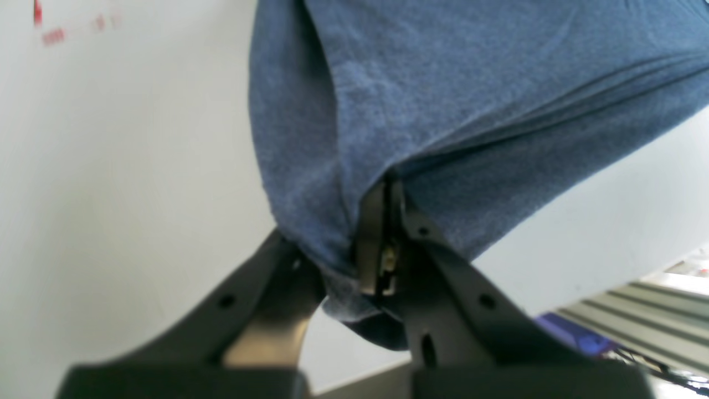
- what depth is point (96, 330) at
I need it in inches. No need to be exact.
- Roughly 9 inches
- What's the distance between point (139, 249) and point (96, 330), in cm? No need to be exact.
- Roughly 7 centimeters
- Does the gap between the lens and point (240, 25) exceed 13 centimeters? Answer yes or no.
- Yes
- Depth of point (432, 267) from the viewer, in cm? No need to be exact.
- Roughly 8 centimeters
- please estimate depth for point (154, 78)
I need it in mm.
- Roughly 244 millimeters
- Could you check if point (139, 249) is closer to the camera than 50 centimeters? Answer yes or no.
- Yes
